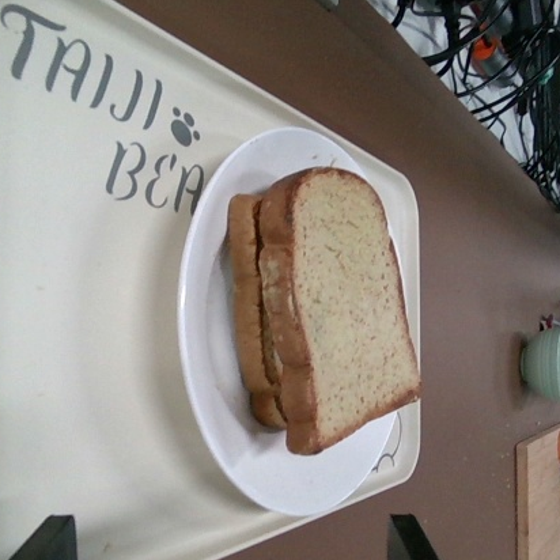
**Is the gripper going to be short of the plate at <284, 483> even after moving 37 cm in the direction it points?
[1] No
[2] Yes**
1

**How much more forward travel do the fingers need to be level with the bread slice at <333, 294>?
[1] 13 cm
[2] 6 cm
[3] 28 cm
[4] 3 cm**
1

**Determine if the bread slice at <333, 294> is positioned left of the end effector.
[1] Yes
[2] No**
2

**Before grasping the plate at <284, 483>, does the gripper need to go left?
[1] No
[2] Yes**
1

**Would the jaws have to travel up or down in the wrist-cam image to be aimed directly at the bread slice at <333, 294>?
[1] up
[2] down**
1

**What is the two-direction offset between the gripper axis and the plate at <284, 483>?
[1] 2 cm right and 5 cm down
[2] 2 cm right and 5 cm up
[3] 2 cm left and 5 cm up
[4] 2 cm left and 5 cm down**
1

